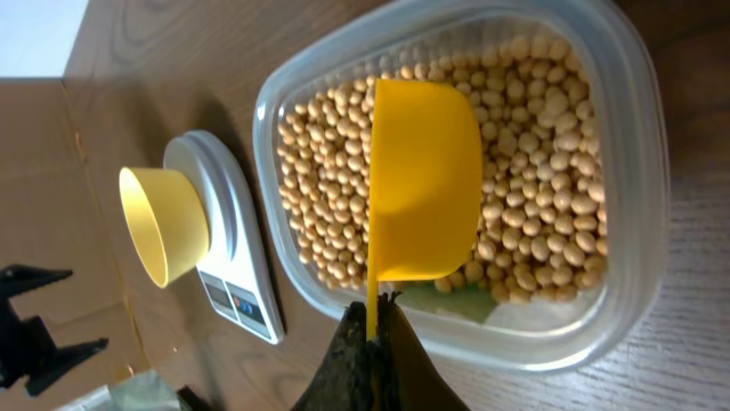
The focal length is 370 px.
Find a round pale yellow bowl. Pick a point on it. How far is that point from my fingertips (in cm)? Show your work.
Where the fingertips would meet: at (360, 339), depth ≈ 9.5 cm
Round pale yellow bowl: at (161, 200), depth ≈ 31.9 cm
Forward = object depth - fingertip depth = 31.9 - 9.5 = 22.4 cm
Right of the fingertips ≈ -17.3 cm
Down from the fingertips ≈ -3.8 cm
Straight-line distance = √(forward² + right² + down²) = √(22.4² + (-17.3)² + (-3.8)²) = 28.6 cm
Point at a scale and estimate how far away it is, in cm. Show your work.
Position in the image: (232, 268)
Edges: (191, 132), (257, 336)
Size in the image = √((257 - 191)² + (336 - 132)²) = 214 px
Physical size ≈ 22.1 cm
Depth = focal length × physical size / size in the image = 370 × 22.1 / 214 = 38.2 cm
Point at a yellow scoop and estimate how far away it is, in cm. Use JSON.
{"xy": [427, 140], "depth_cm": 9.9}
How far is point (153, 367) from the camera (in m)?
1.020
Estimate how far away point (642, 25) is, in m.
0.127
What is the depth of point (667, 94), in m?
0.126
